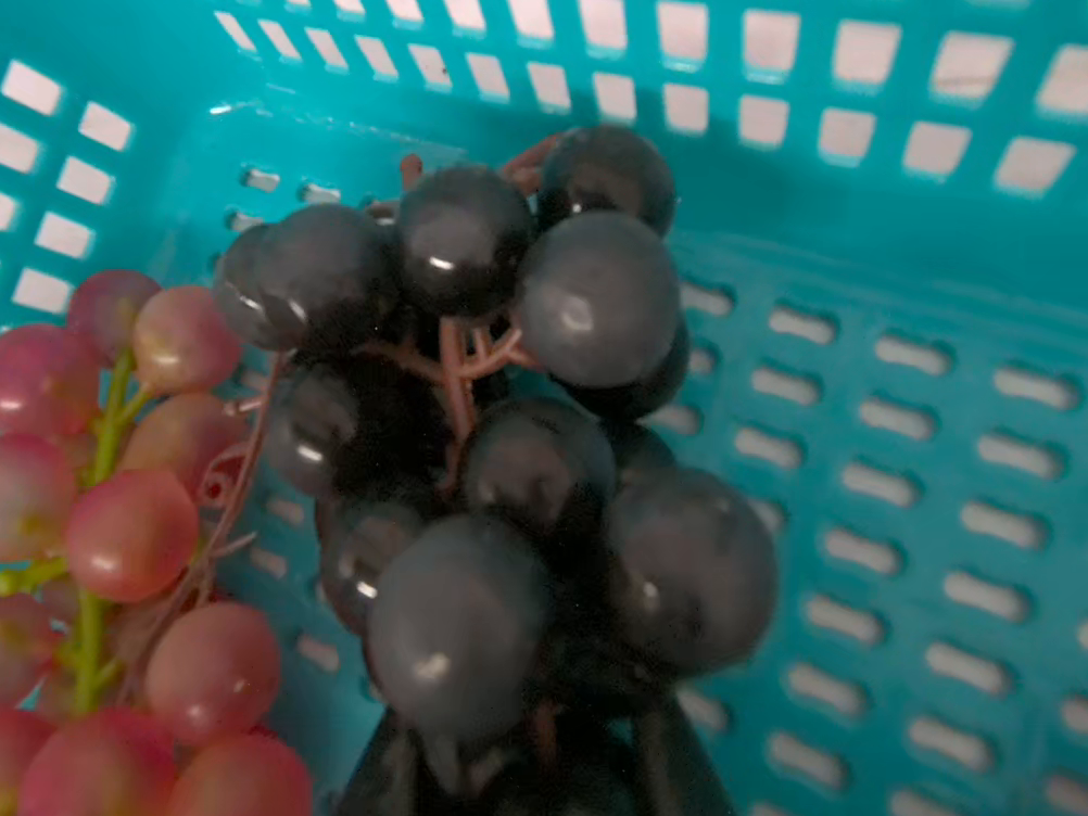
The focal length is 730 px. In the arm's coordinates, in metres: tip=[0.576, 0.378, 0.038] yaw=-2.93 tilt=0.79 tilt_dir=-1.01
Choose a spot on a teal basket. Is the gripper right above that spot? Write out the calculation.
Teal basket: at (1077, 18)
Spot straight below the gripper: (520, 748)
Offset right in the picture ~ 0.065 m
Offset up in the picture ~ 0.070 m
Picture right, in the arm's axes = (cos(yaw), sin(yaw)) = (cos(-2.93), sin(-2.93)) = (-0.978, -0.210)
Picture up, in the arm's axes = (-sin(yaw), cos(yaw)) = (0.210, -0.978)
Move = offset right * picture right + offset up * picture up = 0.065 * (-0.978, -0.210) + 0.070 * (0.210, -0.978) = (-0.049, -0.082) m
New position = tip + move = (0.576, 0.378) + (-0.049, -0.082) = (0.527, 0.296) m
Length of the move = sqrt((-0.049)**2 + (-0.082)**2) = 0.096 m
Lined up (within 0.02 m)? 0.096 >= 0.02, so no
